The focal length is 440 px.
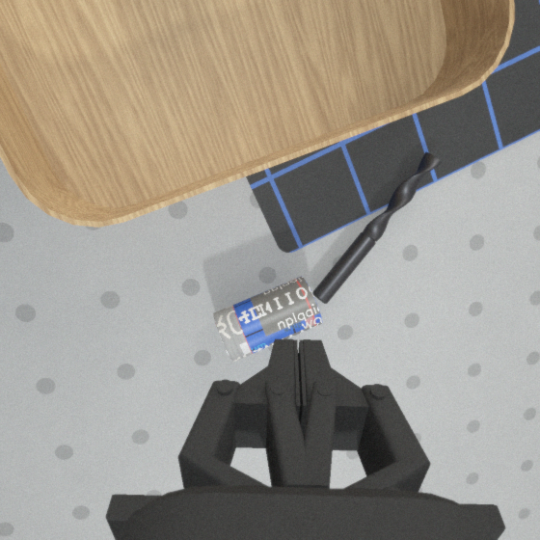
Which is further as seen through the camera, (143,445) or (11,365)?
(143,445)

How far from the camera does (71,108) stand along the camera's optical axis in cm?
24.4

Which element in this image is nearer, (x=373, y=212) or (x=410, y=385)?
(x=373, y=212)

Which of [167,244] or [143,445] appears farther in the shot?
[143,445]

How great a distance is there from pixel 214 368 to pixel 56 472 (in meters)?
0.128

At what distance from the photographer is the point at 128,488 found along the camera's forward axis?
0.313m

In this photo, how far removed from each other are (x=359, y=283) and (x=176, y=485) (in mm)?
195

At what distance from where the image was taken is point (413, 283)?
0.312 meters

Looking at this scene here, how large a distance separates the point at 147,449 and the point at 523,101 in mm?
344

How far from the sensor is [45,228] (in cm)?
26.0

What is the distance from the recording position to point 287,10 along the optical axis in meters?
0.250

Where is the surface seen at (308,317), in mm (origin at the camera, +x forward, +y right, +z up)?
(269, 23, -29)

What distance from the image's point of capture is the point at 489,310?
1.079 ft

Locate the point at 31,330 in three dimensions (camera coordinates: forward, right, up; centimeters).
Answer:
(27.4, -14.7, -3.7)

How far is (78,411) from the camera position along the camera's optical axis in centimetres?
29.2

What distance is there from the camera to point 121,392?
0.966 feet

